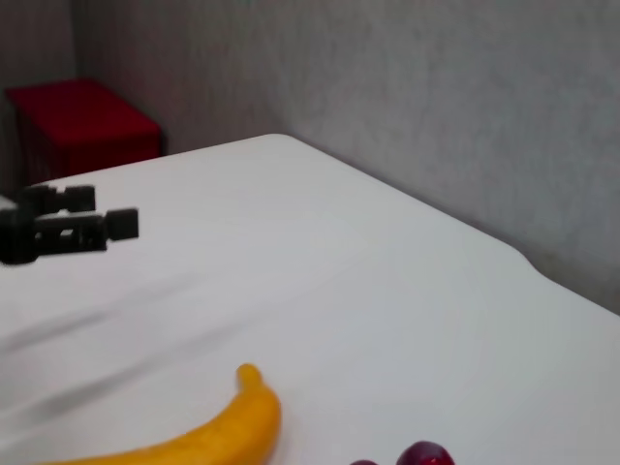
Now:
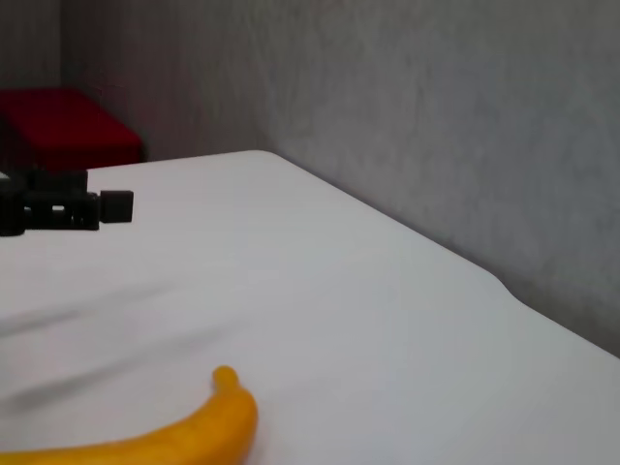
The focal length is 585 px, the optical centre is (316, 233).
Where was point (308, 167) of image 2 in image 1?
[324, 147]
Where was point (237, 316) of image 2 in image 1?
[259, 310]
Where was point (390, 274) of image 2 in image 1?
[410, 255]
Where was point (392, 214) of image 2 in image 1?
[411, 191]
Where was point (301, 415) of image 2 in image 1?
[325, 407]
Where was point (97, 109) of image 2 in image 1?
[114, 100]
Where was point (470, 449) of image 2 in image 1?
[494, 432]
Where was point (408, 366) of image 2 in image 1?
[430, 351]
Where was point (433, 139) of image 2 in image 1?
[447, 113]
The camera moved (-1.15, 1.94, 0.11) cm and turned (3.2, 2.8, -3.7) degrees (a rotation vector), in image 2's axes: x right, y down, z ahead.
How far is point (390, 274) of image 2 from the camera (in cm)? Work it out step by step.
Match in image 1: (410, 255)
Lens distortion: small
Without the rotation = (410, 255) rotated by (-3.2, -2.8, 3.7) degrees = (379, 293)
Shift in y = 293 - 274 = 19 px
Pixels from centre = 293 - 233 = 60 px
Depth = (focal length * move down - pixels from centre * move ahead) / shift = (585 * 1.94 - 60 * 0.11) / 19 = (1134.9 - 6.6) / 19 = 1128.3 / 19 = 59.4 cm
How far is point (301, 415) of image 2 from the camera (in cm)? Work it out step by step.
Match in image 1: (325, 407)
Lens distortion: small
Without the rotation = (325, 407) rotated by (-3.2, -2.8, 3.7) degrees = (284, 443)
Shift in y = 443 - 415 = 28 px
Pixels from centre = 443 - 233 = 210 px
Depth = (focal length * move down - pixels from centre * move ahead) / shift = (585 * 1.94 - 210 * 0.11) / 28 = (1134.9 - 23.1) / 28 = 1111.8 / 28 = 39.7 cm
